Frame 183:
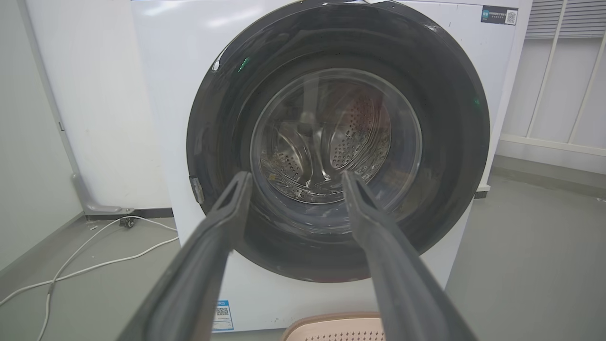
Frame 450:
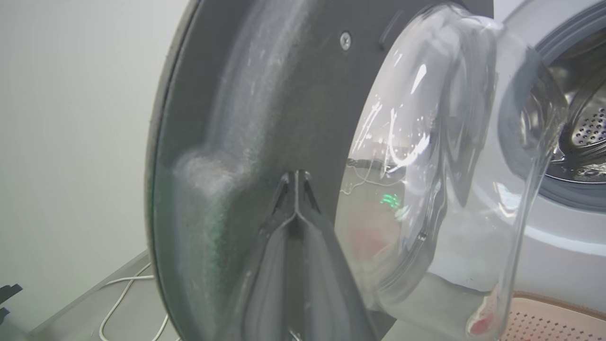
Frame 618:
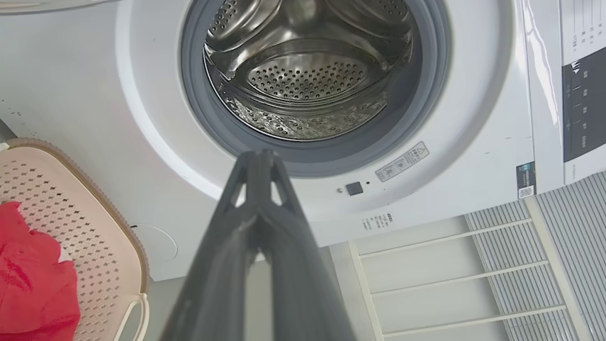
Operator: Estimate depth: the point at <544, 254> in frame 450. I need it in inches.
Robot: 17.2 in
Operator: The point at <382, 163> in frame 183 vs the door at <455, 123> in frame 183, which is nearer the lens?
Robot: the door at <455, 123> in frame 183
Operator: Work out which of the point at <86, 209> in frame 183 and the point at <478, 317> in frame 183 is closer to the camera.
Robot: the point at <478, 317> in frame 183
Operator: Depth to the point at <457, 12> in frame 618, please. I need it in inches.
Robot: 15.9 in
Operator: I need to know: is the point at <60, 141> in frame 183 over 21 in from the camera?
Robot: yes
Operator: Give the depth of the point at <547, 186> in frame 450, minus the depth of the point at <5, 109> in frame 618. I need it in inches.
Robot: -2.7 in
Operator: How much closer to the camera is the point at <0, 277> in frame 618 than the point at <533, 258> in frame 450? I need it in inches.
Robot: 2.5 in
